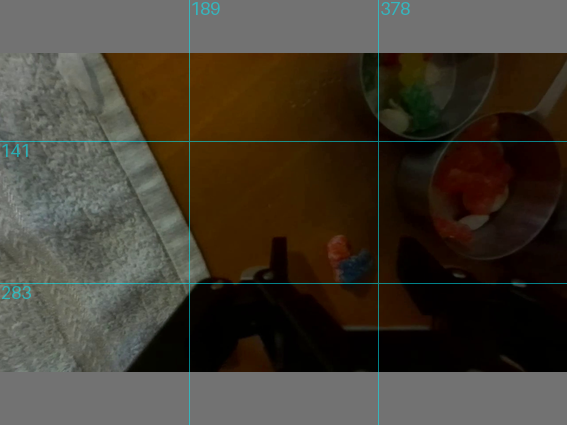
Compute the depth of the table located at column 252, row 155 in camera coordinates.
The table located at column 252, row 155 lies at roughly 16.6 centimeters from the camera.
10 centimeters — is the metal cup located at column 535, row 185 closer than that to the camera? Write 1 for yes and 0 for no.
0
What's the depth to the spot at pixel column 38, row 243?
The spot at pixel column 38, row 243 lies at roughly 15.4 centimeters from the camera.
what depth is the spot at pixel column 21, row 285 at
The photo places the spot at pixel column 21, row 285 at a depth of 15.9 centimeters.
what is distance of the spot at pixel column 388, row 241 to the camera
The range from the camera to the spot at pixel column 388, row 241 is 19.0 centimeters.
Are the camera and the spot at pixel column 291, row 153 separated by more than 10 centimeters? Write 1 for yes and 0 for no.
1
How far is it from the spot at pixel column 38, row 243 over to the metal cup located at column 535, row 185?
The 3D distance between the spot at pixel column 38, row 243 and the metal cup located at column 535, row 185 comes to 25.0 centimeters.
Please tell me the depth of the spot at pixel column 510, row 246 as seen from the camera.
The photo places the spot at pixel column 510, row 246 at a depth of 16.9 centimeters.
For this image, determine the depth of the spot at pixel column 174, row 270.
From the lens, the spot at pixel column 174, row 270 is about 17.0 centimeters away.
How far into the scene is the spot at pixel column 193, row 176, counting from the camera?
The photo places the spot at pixel column 193, row 176 at a depth of 16.3 centimeters.
